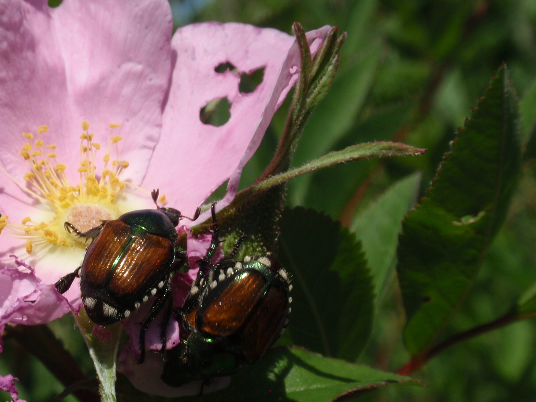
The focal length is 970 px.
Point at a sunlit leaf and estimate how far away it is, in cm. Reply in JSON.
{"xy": [288, 385], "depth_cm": 8.1}
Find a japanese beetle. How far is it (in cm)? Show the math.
Pixel: (228, 316)
Endpoints: (177, 386), (271, 258)
Apparent size = sqrt((271 - 177)^2 + (386 - 258)^2) = 159 px
True size ≈ 1.2 cm
Depth = focal length * true size / apparent size = 970 * 1.2 / 159 = 7.3 cm
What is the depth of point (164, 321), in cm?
7.7
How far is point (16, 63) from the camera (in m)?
0.09
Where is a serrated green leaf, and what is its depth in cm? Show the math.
Pixel: (459, 215)
Endpoints: (407, 348), (507, 74)
Apparent size = sqrt((507 - 407)^2 + (348 - 74)^2) = 292 px
True size ≈ 2.6 cm
Depth = focal length * true size / apparent size = 970 * 2.6 / 292 = 8.6 cm
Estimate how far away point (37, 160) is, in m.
0.10
